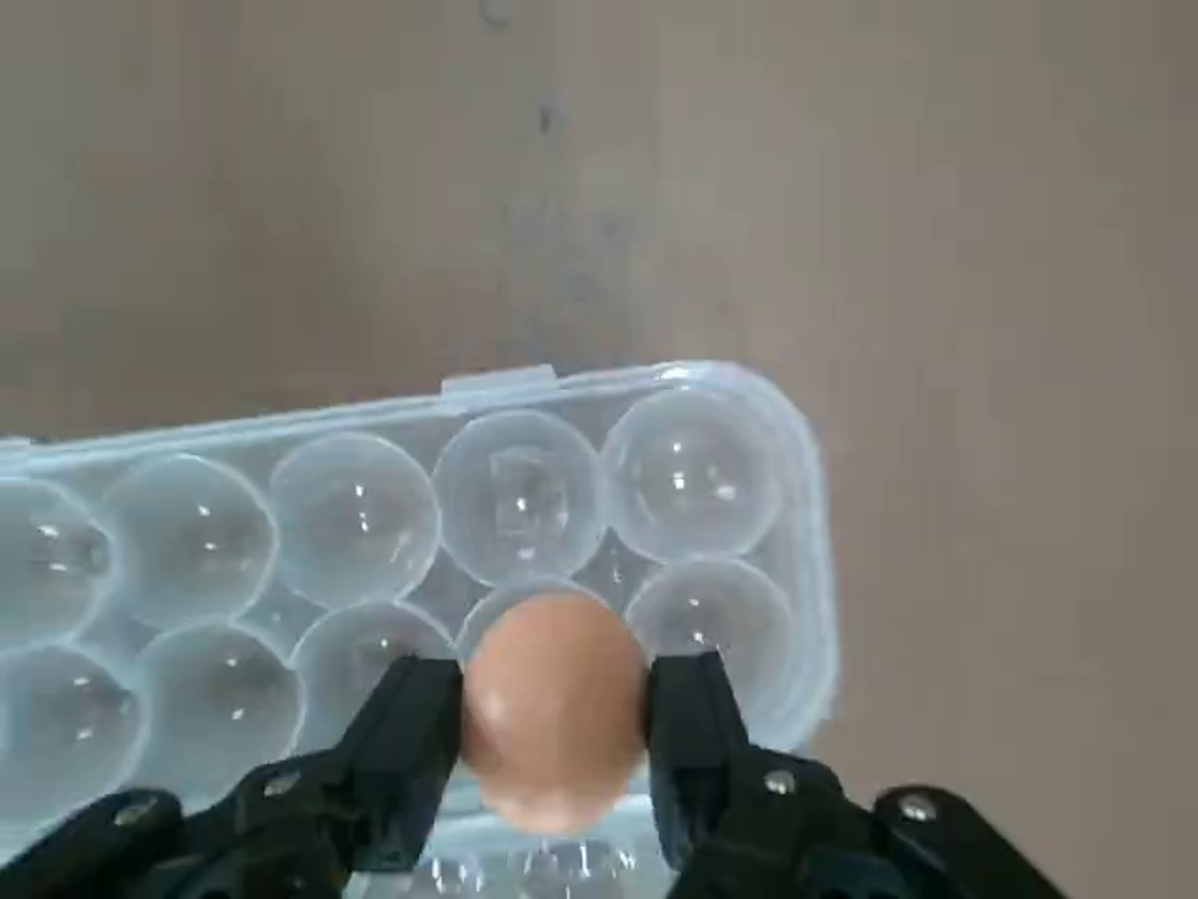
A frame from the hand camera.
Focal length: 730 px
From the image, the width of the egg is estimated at three centimetres.
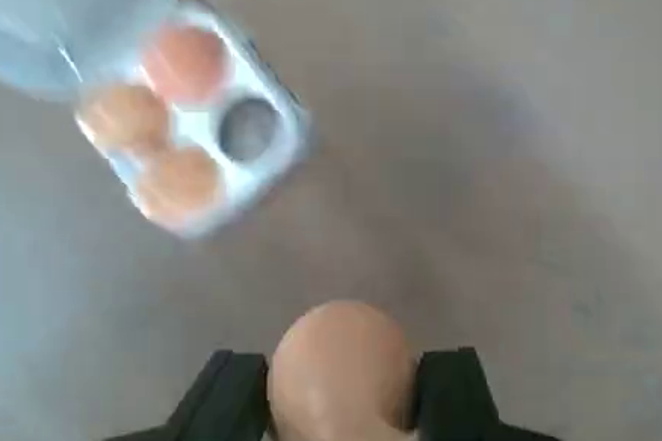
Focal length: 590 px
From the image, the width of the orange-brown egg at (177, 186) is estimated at five centimetres.
